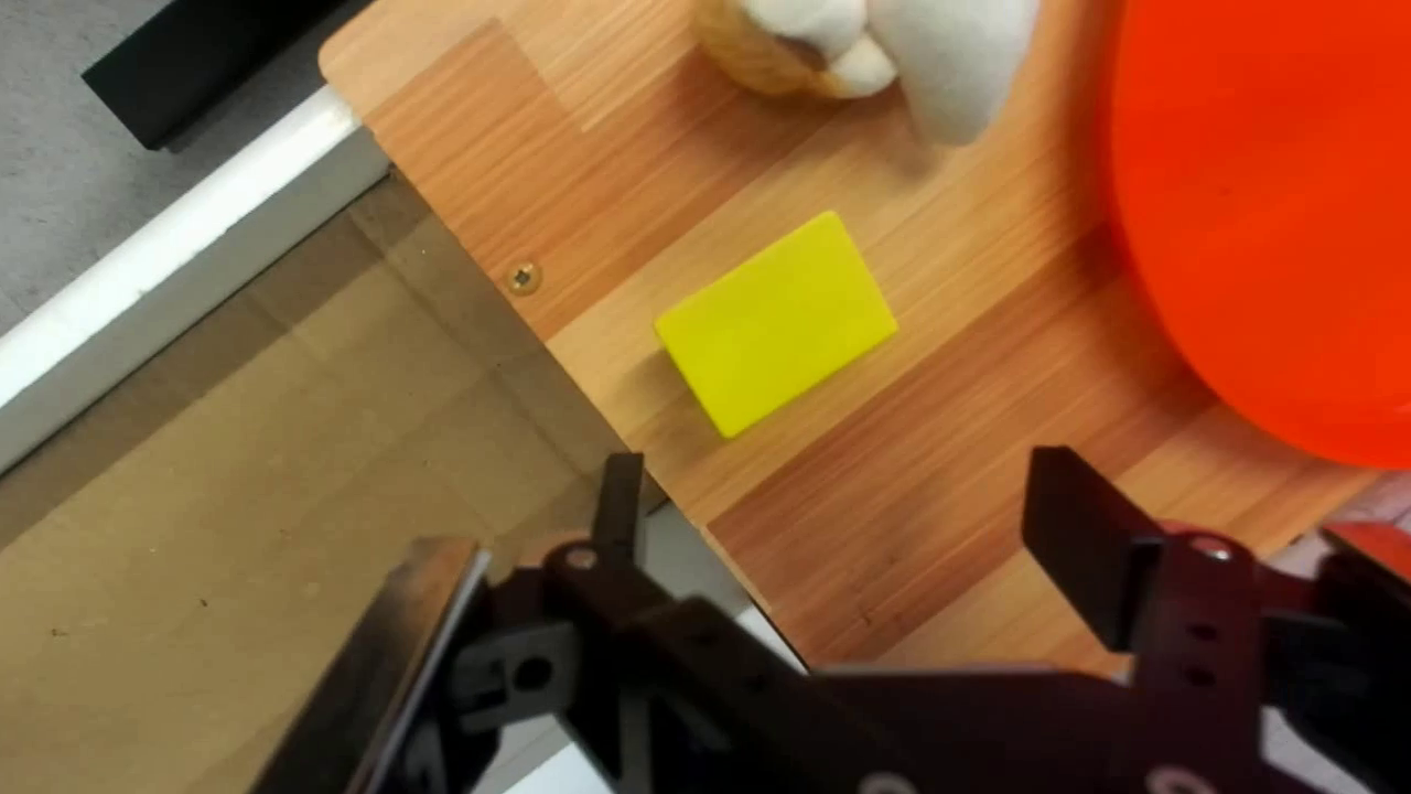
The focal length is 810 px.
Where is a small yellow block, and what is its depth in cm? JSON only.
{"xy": [777, 325], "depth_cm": 14.8}
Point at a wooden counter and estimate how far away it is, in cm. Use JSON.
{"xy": [926, 496], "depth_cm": 19.6}
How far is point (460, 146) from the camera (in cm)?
16.8
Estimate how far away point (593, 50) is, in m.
0.167
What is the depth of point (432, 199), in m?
0.171
